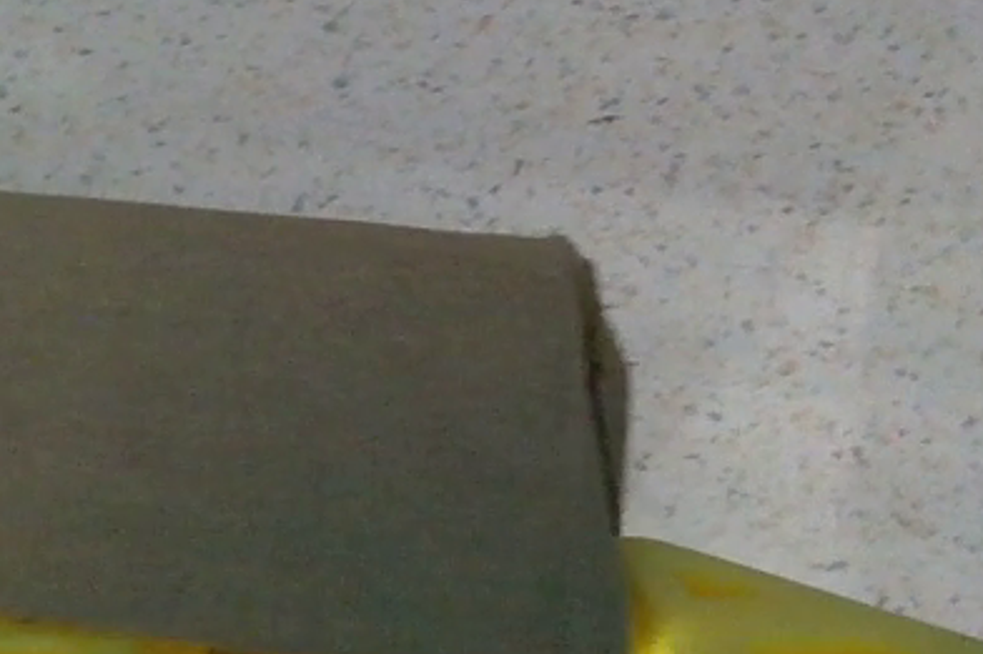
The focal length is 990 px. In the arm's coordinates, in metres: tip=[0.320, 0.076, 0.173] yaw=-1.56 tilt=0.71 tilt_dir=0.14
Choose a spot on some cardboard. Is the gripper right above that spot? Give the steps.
Cardboard: at (247, 434)
Going straight down, the gripper lands at: (397, 590)
Error right in the image ≈ -0.013 m
Error up in the image ≈ 0.014 m
Image right, in the arm's axes = (cos(yaw), sin(yaw)) = (cos(-1.56), sin(-1.56)) = (0.011, -1.000)
Image up, in the arm's axes = (-sin(yaw), cos(yaw)) = (1.000, 0.011)
Move = error right × image right + error up × image up = -0.013 × (0.011, -1.000) + 0.014 × (1.000, 0.011) = (0.014, 0.013) m
Target = tip + move = (0.320, 0.076) + (0.014, 0.013) = (0.334, 0.089) m
Distance to move = √(0.014² + 0.013²) = 0.019 m
Lined up (within 0.02 m)? 0.019 < 0.02, so yes
